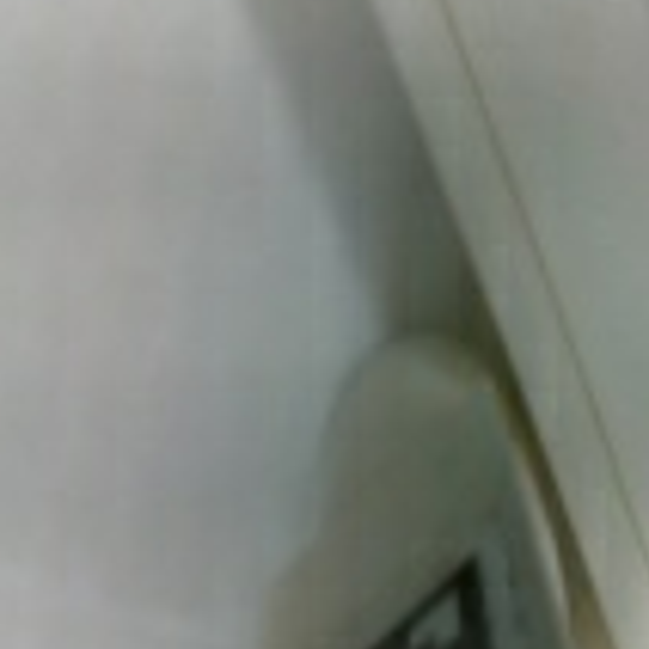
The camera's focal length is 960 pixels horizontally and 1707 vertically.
The actual distance between point 150,547 and point 596,443 is close to 0.066 meters.
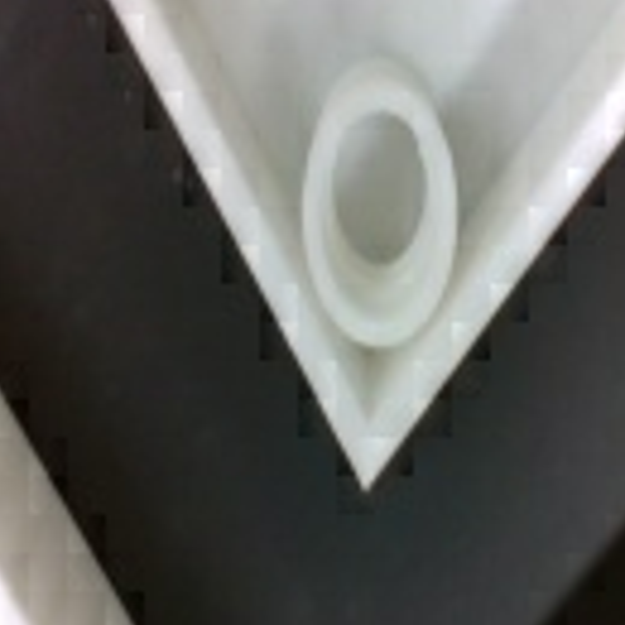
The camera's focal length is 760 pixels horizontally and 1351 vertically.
The actual distance between the round socket seen at 377,194 and point 218,271 is close to 0.041 meters.
